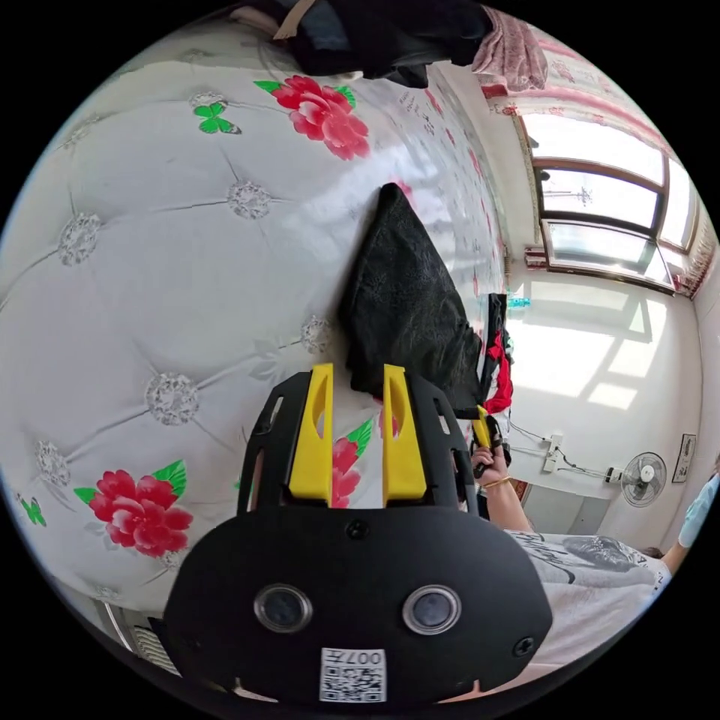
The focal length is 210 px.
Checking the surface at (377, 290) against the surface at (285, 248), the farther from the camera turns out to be the surface at (377, 290).
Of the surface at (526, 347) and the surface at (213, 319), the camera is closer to the surface at (213, 319).
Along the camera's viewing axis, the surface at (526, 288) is 1.876 m out.
